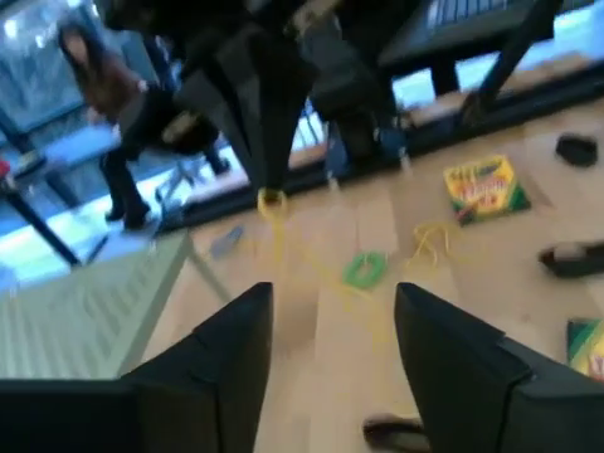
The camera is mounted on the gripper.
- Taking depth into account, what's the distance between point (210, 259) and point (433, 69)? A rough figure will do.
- About 55cm.
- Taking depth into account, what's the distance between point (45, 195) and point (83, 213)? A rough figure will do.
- About 37cm.
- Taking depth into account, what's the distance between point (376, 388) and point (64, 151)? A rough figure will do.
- About 242cm.
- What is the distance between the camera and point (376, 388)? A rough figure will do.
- Somewhere near 33cm.
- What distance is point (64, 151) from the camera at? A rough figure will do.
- I'd say 224cm.
